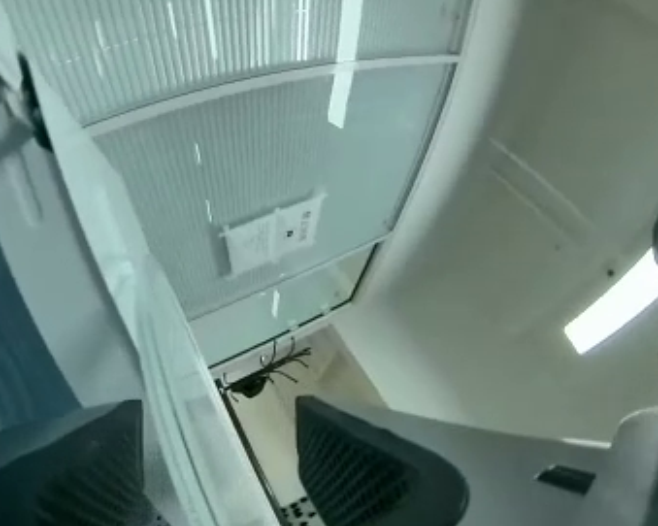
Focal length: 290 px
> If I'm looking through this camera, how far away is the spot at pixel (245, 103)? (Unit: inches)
Approximately 28.8 inches.
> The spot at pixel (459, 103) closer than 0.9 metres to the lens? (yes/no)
No.
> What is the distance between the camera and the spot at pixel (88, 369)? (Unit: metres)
Approximately 0.079 metres.
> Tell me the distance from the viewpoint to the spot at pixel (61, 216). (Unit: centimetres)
Approximately 6.9 centimetres.
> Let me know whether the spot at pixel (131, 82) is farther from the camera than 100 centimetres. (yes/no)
No.
